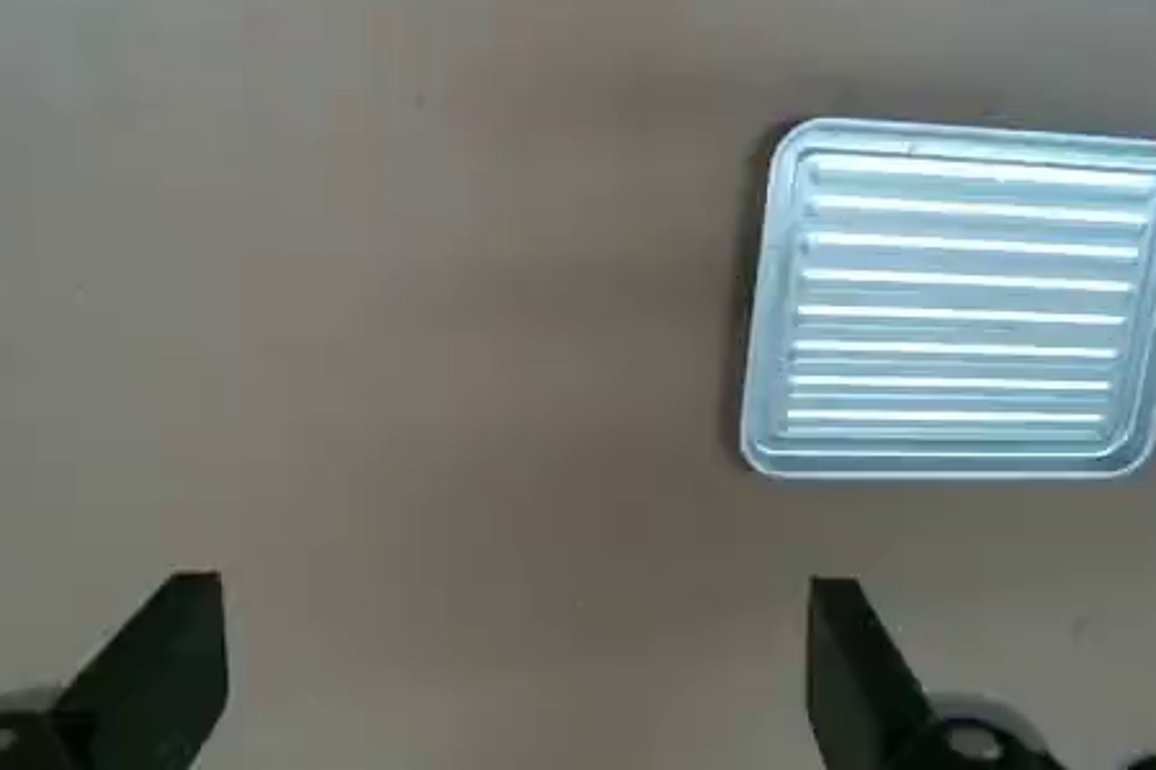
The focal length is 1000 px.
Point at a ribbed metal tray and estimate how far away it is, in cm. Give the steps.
Position in the image: (969, 292)
Opposite edges: (963, 473), (987, 129)
Apparent size = √((987 - 963)² + (473 - 129)²) = 345 px
Actual size ≈ 20.0 cm
Depth = focal length · actual size / apparent size = 1000 · 20.0 / 345 = 58.0 cm
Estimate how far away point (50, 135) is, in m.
0.468
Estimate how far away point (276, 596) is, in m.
0.542
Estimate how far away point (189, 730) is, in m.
0.128
